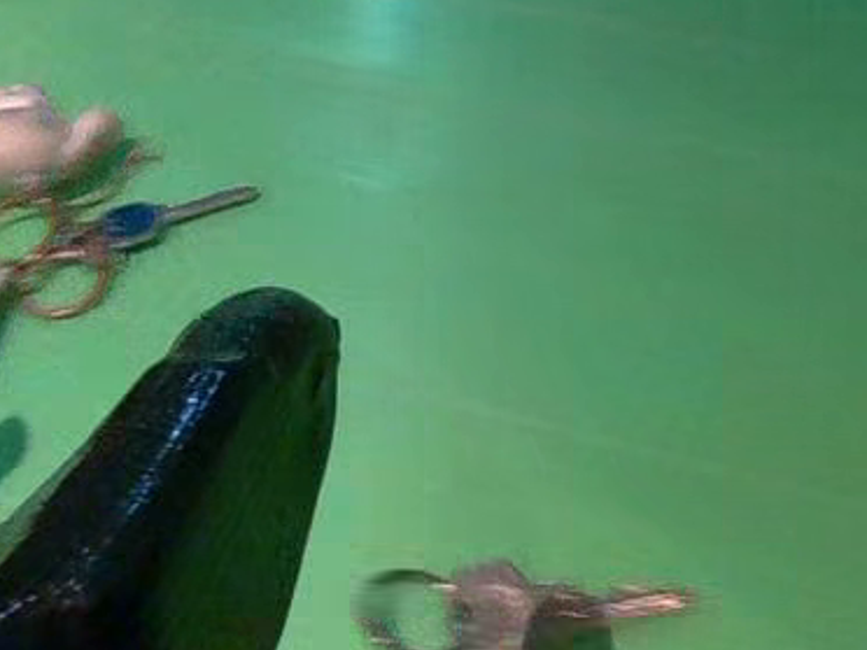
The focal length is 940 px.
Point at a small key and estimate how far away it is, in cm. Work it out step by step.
Location: (131, 224)
Endpoints: (98, 236), (249, 186)
Span in pixels = sqrt((249 - 98)^2 + (236 - 186)^2) = 159 px
True span ≈ 4.2 cm
Distance from the camera = focal length * true span / span in pixels = 940 * 4.2 / 159 = 24.8 cm
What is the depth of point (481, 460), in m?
0.213
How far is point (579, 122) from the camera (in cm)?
30.3
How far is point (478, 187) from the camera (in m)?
0.280
